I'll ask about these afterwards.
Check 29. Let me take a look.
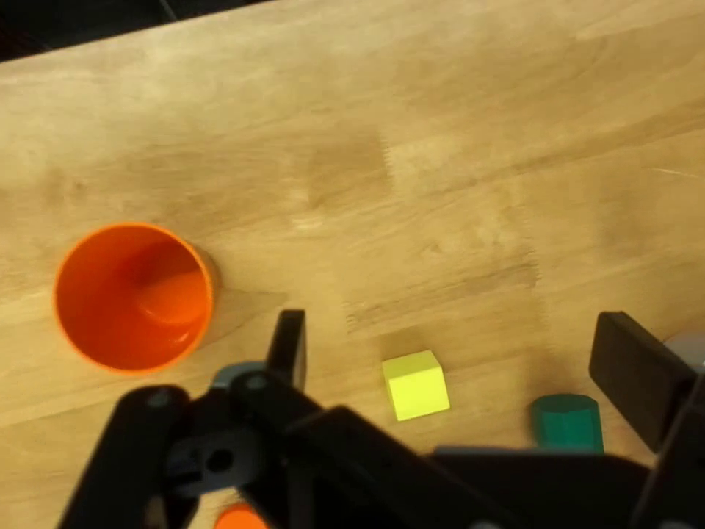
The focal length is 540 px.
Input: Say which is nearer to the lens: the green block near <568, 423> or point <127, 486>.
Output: point <127, 486>
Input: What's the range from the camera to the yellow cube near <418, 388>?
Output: about 332 mm
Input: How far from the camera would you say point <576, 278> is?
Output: about 368 mm
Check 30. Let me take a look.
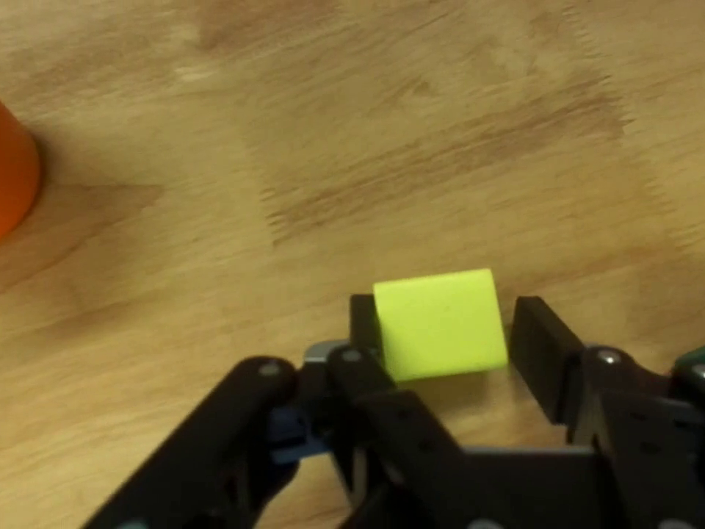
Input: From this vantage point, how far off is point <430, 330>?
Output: about 150 mm
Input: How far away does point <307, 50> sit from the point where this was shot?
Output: about 209 mm
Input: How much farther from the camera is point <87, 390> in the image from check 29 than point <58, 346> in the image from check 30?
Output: 164 mm
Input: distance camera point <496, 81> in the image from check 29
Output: about 358 mm
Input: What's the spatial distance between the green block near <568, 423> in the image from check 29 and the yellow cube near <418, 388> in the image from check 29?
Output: about 94 mm
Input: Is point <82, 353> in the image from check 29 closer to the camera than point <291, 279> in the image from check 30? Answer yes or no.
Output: no
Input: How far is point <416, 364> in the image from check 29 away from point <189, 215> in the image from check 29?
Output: about 174 mm
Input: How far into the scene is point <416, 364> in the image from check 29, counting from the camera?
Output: about 344 mm
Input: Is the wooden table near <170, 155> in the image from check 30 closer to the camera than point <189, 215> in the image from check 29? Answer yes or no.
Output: yes
